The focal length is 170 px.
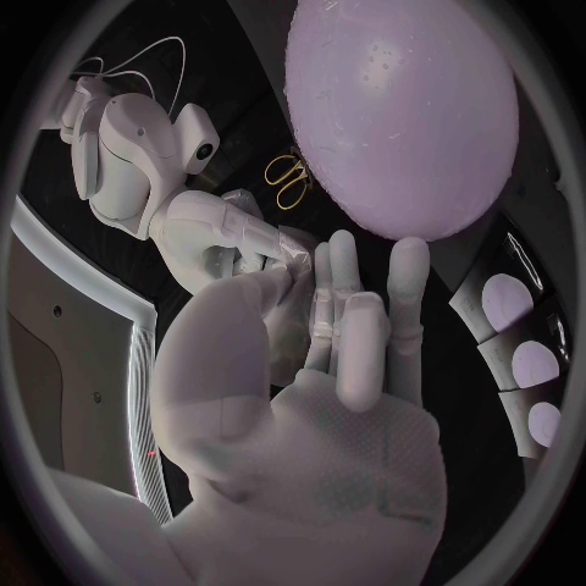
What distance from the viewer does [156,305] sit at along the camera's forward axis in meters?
1.325

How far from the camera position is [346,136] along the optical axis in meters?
0.061

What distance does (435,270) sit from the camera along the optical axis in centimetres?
22.7

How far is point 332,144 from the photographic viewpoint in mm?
70

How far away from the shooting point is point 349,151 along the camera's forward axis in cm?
6.6

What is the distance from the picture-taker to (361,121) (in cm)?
5.1

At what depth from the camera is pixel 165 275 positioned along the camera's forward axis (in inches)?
48.25
